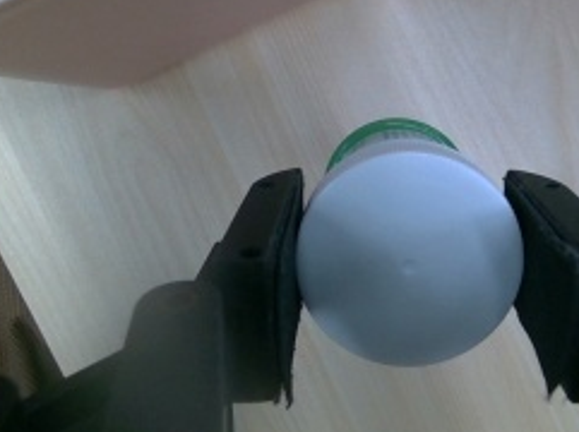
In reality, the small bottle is 3.8 cm wide.
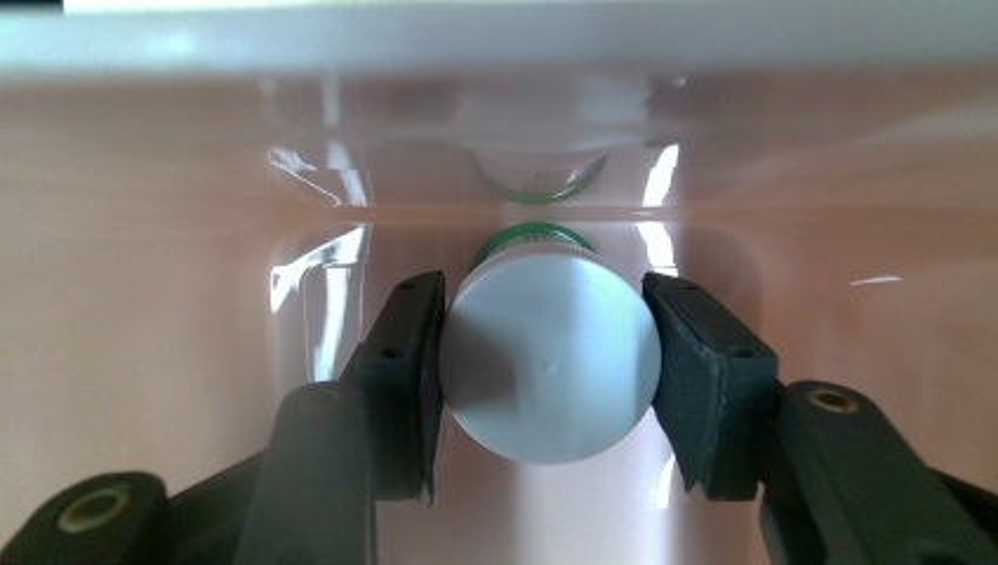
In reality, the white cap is 3.8 cm wide.
